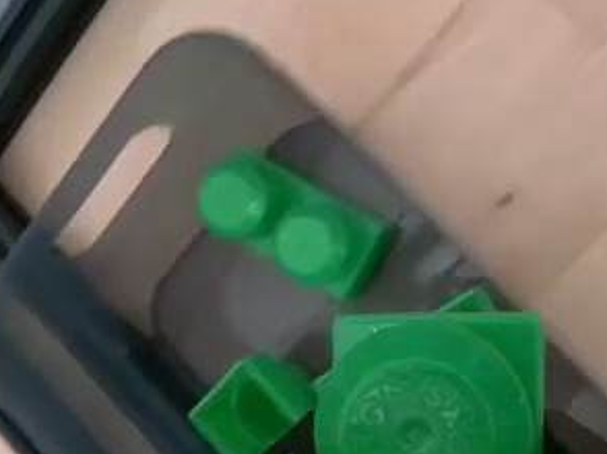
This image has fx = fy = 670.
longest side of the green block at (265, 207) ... 2.6 inches
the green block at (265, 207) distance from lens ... 8.7 inches
